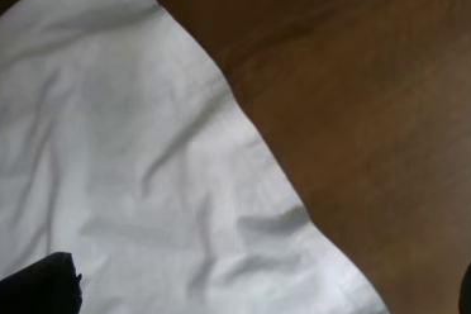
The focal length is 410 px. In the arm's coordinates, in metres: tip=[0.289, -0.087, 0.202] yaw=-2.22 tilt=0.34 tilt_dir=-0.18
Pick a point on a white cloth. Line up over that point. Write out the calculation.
White cloth: at (80, 150)
Going straight down, the gripper lands at: (315, 136)
Gap right in the image ≈ -0.189 m
Gap up in the image ≈ -0.017 m
Image right, in the arm's axes = (cos(yaw), sin(yaw)) = (cos(-2.22), sin(-2.22)) = (-0.605, -0.797)
Image up, in the arm's axes = (-sin(yaw), cos(yaw)) = (0.797, -0.605)
Move = gap right × image right + gap up × image up = -0.189 × (-0.605, -0.797) + (-0.017) × (0.797, -0.605) = (0.101, 0.161) m
New position = tip + move = (0.289, -0.087) + (0.101, 0.161) = (0.390, 0.074) m
Distance to move = √(0.101² + 0.161²) = 0.190 m
Already lined up (within 0.02 m)? 0.190 ≥ 0.02, so no
